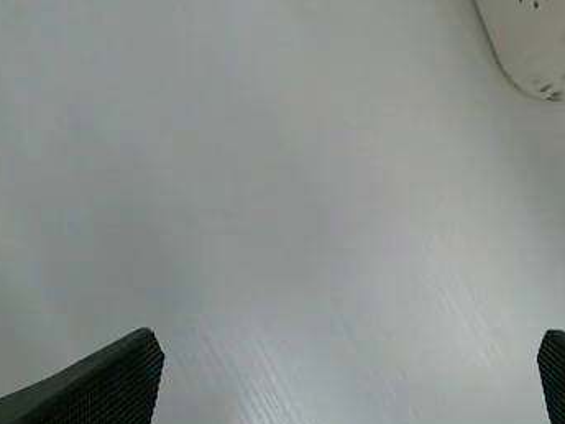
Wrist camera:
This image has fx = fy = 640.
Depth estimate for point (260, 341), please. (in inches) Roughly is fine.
about 14in
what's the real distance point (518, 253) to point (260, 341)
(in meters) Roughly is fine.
about 0.17m
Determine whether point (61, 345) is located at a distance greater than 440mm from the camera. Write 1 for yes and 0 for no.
0
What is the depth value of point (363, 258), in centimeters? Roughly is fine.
about 37cm
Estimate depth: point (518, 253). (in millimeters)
about 393mm
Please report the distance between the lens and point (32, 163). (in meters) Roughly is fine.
about 0.34m
